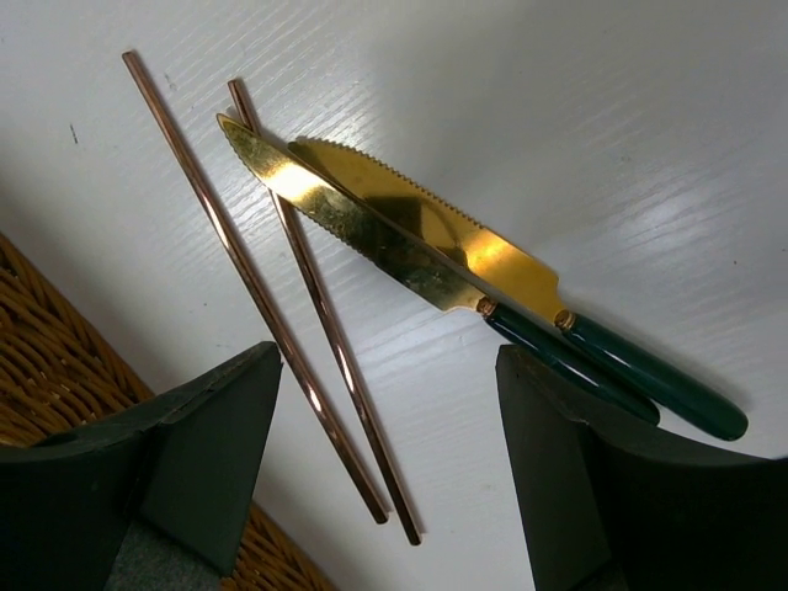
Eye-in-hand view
- Suppose the teal handle located at (647,374) stays put and the gold knife located at (335,184) gets nudged away from it. Seen from the camera, does the gold knife located at (335,184) slide right or left? Format: JSON
- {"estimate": "left"}
- From the camera's view, which side of the gold knife located at (335,184) faces away from the teal handle located at (647,374), left or right, so a sideways reach there won't hit the teal handle located at (647,374)? Format: JSON
- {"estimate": "left"}
